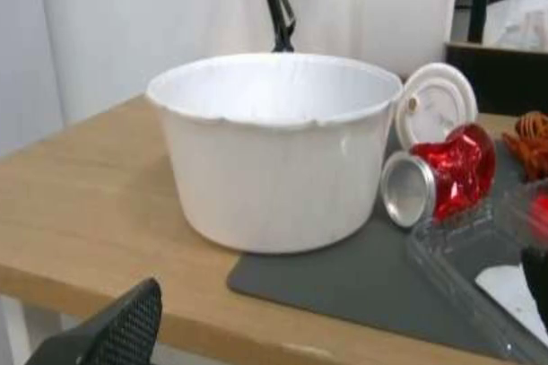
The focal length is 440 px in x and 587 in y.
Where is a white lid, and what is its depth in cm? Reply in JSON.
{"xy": [438, 99], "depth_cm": 47.8}
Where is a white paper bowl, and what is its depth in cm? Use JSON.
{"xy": [276, 134], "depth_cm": 30.3}
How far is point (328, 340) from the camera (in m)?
0.286
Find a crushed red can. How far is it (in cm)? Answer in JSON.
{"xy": [438, 179], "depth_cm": 37.4}
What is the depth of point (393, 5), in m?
0.791
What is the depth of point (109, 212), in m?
0.424
